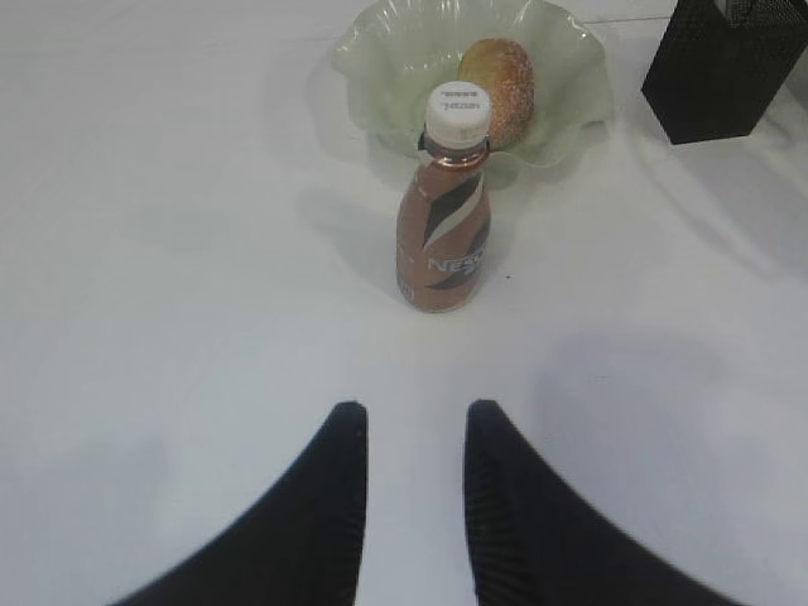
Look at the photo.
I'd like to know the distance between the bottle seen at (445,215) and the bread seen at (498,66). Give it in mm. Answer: 190 mm
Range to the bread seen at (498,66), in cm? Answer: 47.8 cm
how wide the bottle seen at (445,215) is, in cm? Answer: 4.7 cm
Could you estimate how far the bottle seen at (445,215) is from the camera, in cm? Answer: 34.6 cm
